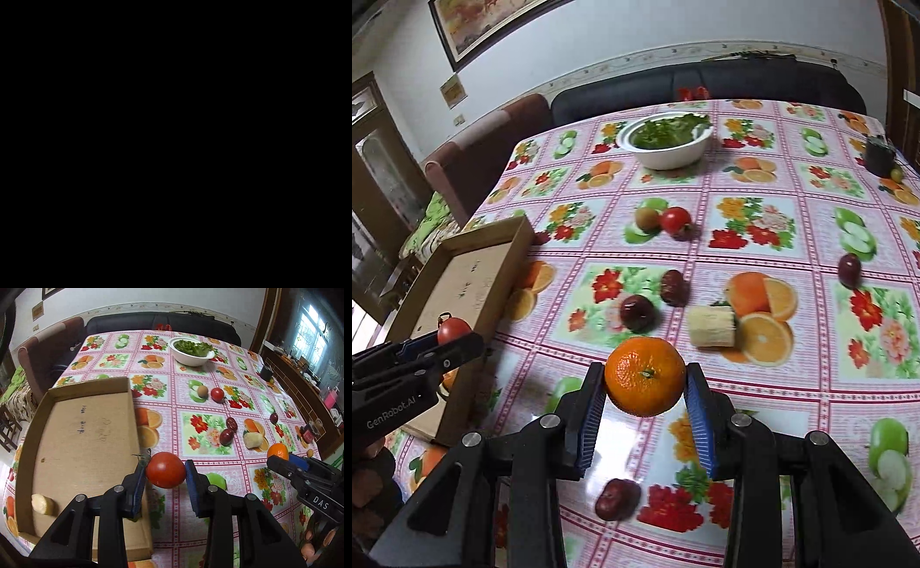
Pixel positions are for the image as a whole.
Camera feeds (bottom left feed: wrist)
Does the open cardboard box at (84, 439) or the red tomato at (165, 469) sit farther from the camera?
the open cardboard box
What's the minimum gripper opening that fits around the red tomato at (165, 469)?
33 millimetres
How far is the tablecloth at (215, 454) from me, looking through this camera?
208 millimetres
